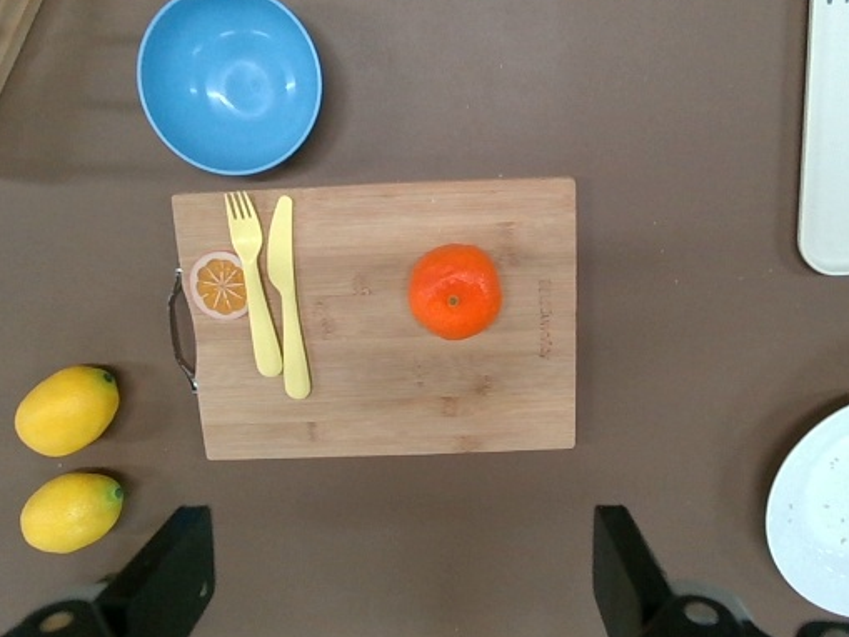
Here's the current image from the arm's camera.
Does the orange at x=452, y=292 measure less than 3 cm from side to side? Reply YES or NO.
NO.
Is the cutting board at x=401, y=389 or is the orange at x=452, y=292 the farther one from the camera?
The cutting board.
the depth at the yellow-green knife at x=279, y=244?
~20.9 in.
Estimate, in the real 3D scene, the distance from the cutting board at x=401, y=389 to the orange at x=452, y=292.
~4.9 in.
